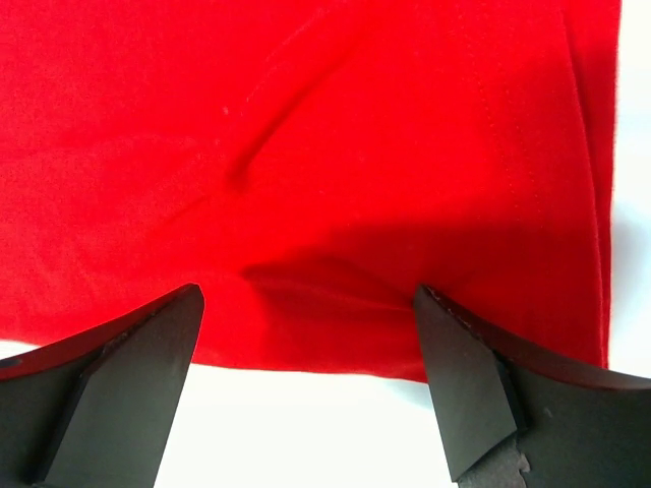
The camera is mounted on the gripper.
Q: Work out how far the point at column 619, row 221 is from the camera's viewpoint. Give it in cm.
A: 11.5
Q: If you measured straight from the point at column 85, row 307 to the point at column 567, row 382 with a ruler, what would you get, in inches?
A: 8.0
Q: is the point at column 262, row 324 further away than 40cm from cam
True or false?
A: false
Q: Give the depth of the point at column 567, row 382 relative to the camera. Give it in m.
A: 0.062
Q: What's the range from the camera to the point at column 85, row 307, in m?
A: 0.193
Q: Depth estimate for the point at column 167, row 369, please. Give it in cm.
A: 11.7
